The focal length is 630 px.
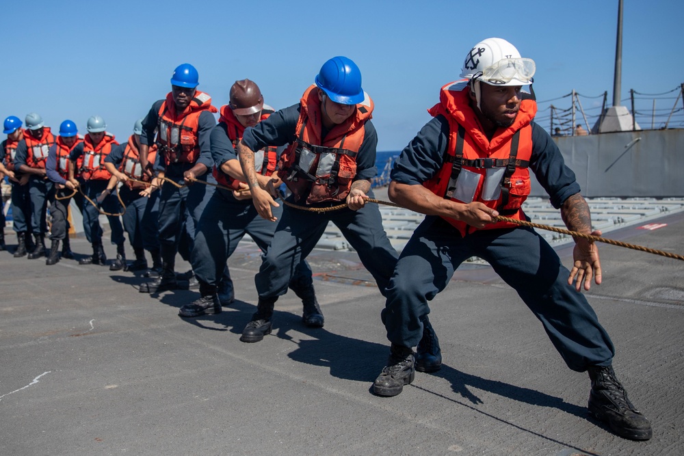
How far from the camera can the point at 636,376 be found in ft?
12.8

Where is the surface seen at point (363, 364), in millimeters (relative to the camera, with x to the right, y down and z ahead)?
(147, 936, 4293)

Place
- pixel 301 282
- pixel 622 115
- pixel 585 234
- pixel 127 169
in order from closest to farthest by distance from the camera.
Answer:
pixel 585 234 < pixel 301 282 < pixel 127 169 < pixel 622 115

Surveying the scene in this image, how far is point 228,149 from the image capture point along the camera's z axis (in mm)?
5402

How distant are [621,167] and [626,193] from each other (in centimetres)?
87

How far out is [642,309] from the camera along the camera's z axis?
5582 millimetres

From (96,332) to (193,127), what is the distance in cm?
231

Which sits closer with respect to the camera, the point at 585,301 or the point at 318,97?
the point at 585,301

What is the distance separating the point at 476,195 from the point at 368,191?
50.0 inches

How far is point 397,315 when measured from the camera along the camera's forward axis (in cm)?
360

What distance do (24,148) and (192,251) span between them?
20.5 feet

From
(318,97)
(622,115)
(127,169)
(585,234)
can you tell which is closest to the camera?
(585,234)

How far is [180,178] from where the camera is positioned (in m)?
6.73

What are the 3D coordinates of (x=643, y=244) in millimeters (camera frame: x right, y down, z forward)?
(4172, 227, 8688)

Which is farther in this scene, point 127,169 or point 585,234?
point 127,169

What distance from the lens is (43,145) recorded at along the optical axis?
10266mm

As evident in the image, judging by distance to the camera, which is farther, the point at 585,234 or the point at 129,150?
the point at 129,150

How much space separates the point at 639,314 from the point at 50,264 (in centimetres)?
823

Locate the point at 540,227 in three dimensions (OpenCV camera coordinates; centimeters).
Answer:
(112, 0, 353)

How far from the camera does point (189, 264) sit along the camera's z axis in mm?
9281

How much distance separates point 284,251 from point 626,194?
18522 mm

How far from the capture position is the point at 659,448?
2.95 m

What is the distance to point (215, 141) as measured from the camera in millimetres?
5438
